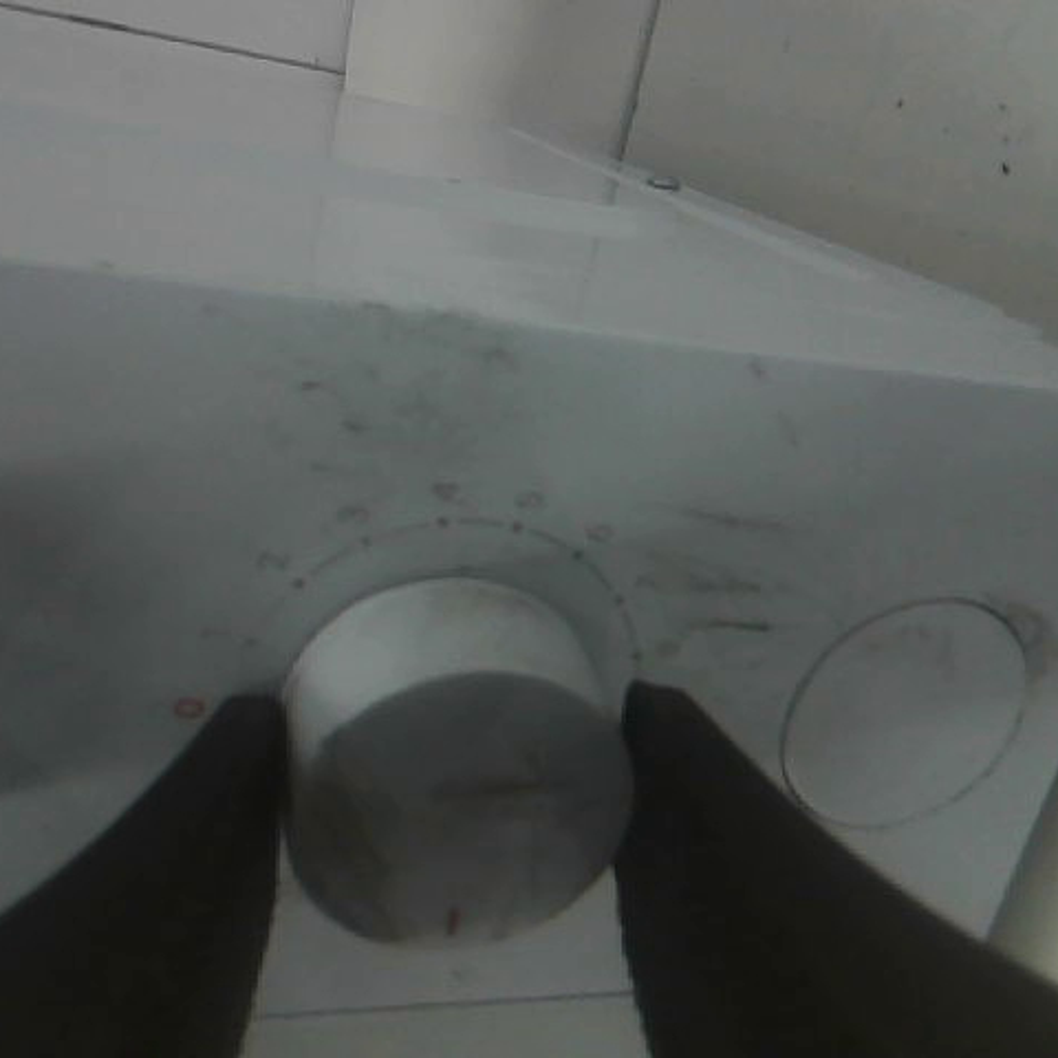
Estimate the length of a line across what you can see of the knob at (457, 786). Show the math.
True size ≈ 3.8 cm
Opposite edges: (457, 576), (457, 940)
Size in pixels = 940 − 576 = 364 px
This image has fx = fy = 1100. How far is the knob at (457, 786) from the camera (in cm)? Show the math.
Depth = focal length × true size ÷ size in pixels = 1100 × 3.8 ÷ 364 = 11.5 cm
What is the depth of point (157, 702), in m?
0.12
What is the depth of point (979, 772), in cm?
15.2
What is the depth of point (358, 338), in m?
0.11
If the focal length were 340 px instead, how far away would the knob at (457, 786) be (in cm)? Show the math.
Depth = focal length × true size ÷ size in pixels = 340 × 3.8 ÷ 364 = 3.5 cm
